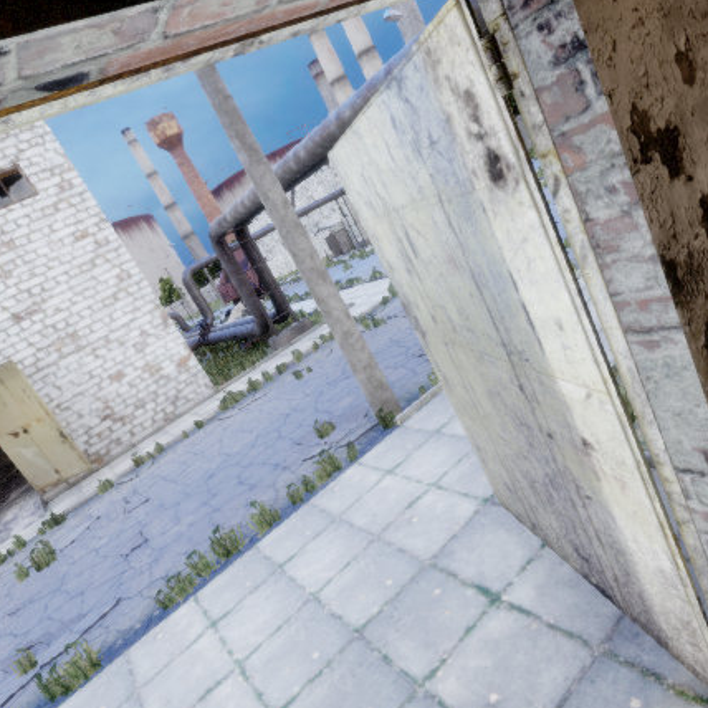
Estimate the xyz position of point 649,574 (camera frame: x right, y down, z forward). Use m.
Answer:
(1.70, 1.28, 2.96)

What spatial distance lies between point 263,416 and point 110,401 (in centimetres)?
747

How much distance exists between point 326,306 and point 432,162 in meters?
6.08

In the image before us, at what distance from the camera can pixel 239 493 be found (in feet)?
31.7

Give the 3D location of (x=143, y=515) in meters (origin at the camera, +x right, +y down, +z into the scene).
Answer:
(-4.46, 3.45, 11.20)

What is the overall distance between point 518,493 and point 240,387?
14.7m

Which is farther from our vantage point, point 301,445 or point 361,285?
point 361,285

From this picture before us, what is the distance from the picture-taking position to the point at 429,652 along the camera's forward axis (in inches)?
172

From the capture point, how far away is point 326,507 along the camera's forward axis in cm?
758

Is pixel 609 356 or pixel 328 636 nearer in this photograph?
pixel 328 636

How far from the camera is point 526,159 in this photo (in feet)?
6.73

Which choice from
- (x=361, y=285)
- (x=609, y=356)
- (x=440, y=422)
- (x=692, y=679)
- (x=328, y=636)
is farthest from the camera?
(x=361, y=285)

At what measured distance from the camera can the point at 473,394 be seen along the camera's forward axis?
4.30 meters

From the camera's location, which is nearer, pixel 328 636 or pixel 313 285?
pixel 328 636

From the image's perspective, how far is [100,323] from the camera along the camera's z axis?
1809 centimetres

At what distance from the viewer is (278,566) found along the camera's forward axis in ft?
22.2

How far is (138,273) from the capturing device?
18.7 m

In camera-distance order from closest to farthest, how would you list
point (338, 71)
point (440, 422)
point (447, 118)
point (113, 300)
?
point (447, 118)
point (440, 422)
point (113, 300)
point (338, 71)

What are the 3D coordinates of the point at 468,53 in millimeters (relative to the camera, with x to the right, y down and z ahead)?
(439, -1131, 2047)

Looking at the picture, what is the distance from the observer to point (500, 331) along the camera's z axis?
10.3 feet

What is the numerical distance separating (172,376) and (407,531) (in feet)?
49.1

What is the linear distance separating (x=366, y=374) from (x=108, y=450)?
41.7ft

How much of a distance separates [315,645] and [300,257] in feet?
18.6
